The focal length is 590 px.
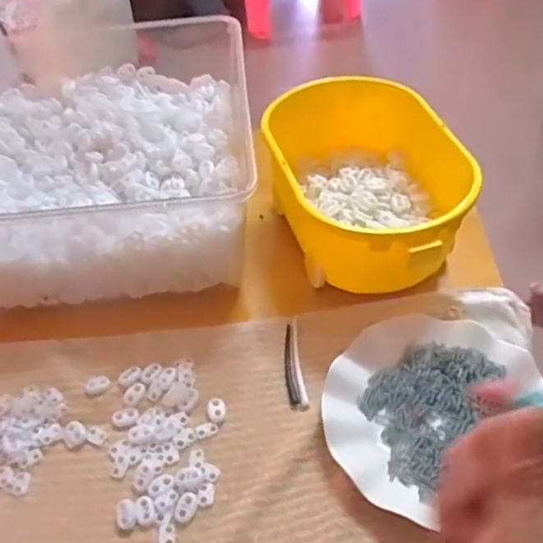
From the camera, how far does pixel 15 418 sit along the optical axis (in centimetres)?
48.6

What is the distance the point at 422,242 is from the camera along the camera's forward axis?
49.0 centimetres

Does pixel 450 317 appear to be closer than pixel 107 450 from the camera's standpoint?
No

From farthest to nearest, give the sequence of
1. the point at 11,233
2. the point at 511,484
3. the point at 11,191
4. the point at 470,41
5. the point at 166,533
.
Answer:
the point at 470,41 → the point at 11,191 → the point at 11,233 → the point at 166,533 → the point at 511,484

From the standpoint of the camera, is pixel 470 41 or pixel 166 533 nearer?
pixel 166 533

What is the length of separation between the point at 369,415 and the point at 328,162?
12.04 inches

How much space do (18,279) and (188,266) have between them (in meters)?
0.152

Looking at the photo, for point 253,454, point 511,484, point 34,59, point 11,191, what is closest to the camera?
point 511,484

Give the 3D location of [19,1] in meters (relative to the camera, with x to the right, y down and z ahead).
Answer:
(-0.643, -0.679, 1.561)

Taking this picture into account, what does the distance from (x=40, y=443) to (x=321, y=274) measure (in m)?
0.290

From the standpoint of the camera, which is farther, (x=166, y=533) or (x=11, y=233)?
(x=11, y=233)

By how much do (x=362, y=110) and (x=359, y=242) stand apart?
0.685 ft

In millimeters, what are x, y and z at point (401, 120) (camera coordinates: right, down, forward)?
(134, -153, 628)

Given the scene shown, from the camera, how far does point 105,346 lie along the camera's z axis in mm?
544

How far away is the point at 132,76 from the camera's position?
2.259 ft

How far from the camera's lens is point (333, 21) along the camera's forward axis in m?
2.085

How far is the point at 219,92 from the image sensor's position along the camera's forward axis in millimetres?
670

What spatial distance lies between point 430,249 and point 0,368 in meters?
0.393

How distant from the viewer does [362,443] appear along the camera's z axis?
457mm

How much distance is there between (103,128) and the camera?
61.1 centimetres

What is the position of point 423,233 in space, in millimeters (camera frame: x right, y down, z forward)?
(125, -30, 492)

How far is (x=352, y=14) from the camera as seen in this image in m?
2.066

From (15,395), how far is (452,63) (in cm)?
175.6
